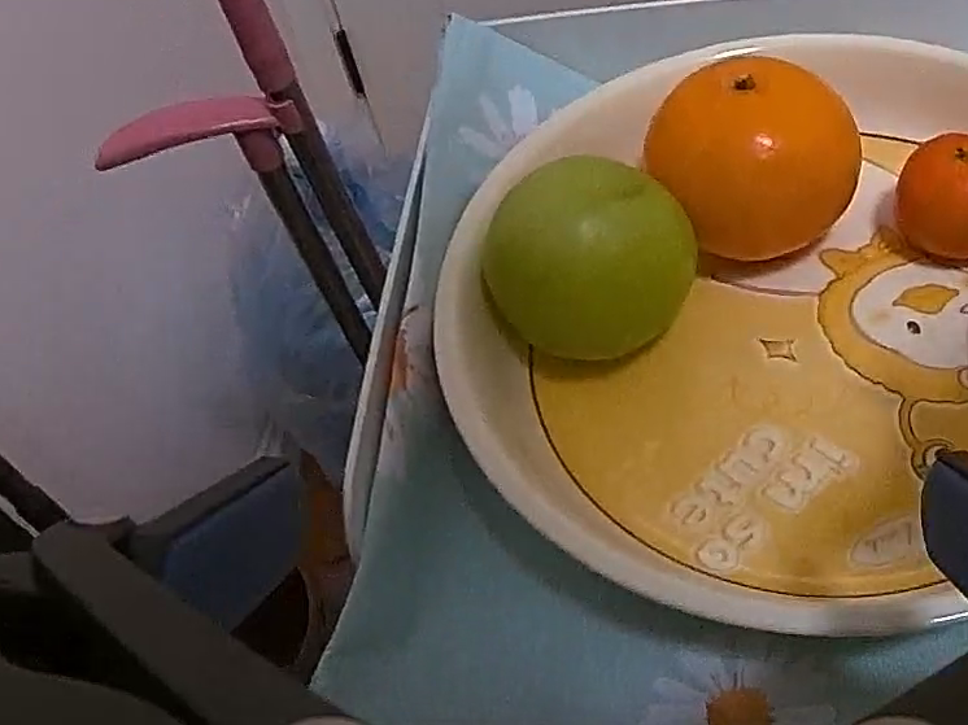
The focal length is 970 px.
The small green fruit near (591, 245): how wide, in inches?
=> 2.0 in
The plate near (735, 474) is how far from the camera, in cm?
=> 23.1 cm
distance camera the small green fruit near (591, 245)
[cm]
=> 23.1 cm
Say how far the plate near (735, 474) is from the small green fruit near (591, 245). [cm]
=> 6.6 cm
